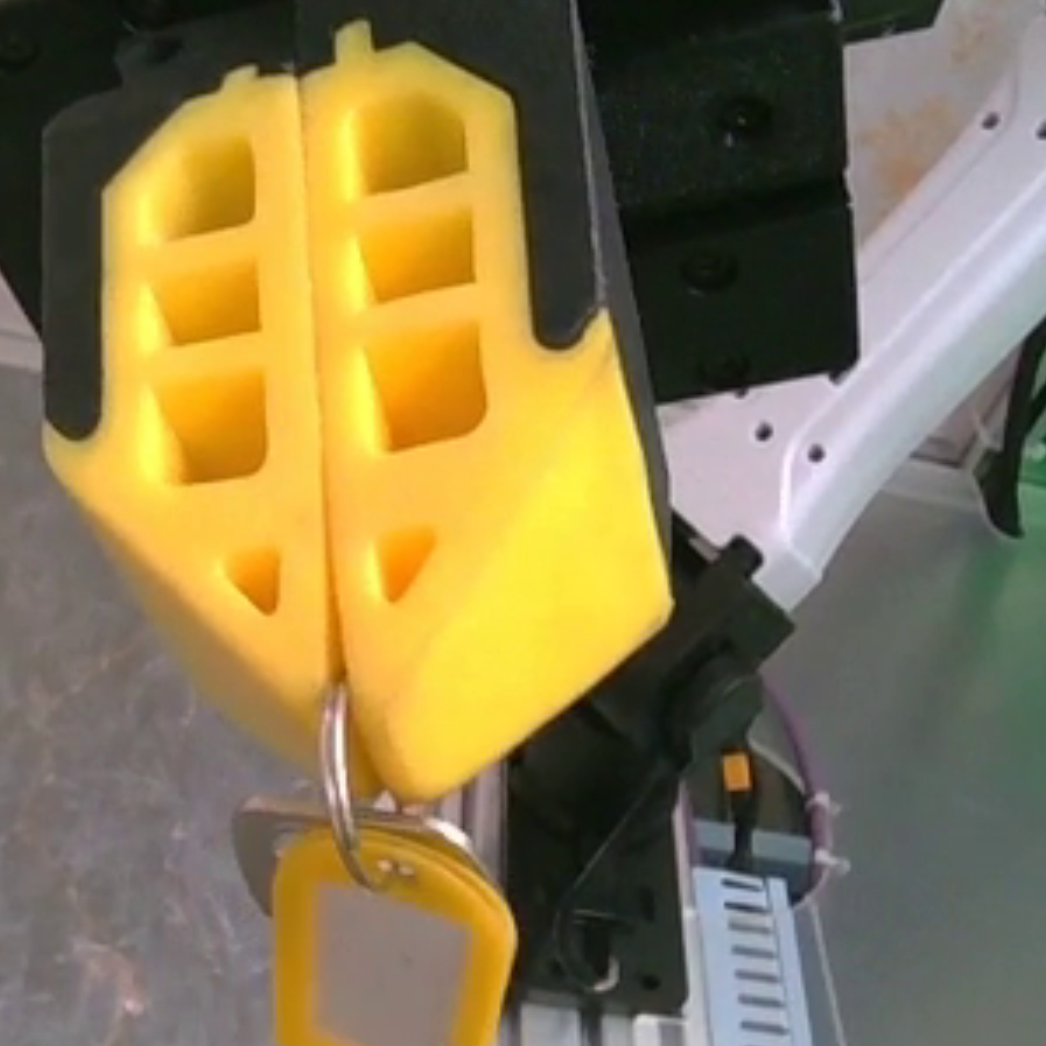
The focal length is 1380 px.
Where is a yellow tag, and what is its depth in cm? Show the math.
Location: (393, 970)
Edge pixels: (274, 972), (509, 972)
Span in the image = 509 - 274 = 235 px
Actual span ≈ 2.0 cm
Distance from the camera = focal length * actual span / span in the image = 1380 * 2.0 / 235 = 11.7 cm
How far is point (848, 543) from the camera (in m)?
0.720
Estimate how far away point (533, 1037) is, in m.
0.489
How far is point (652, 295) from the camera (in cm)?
16.7
